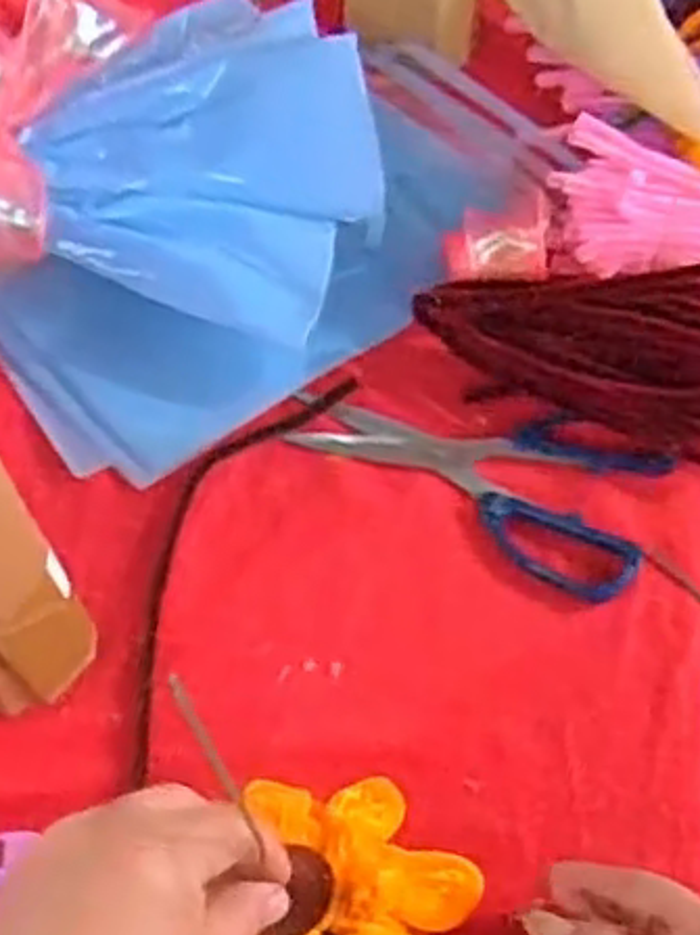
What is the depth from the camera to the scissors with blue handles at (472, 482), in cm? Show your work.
Opposite edges: (284, 440), (638, 545)
Physical size across the view ≈ 16.7 cm
Size in the image = √((638 - 284)² + (545 - 440)²) = 369 px
Focal length ≈ 1220 px
Distance from the camera = focal length × physical size / size in the image = 1220 × 16.7 / 369 = 55.2 cm
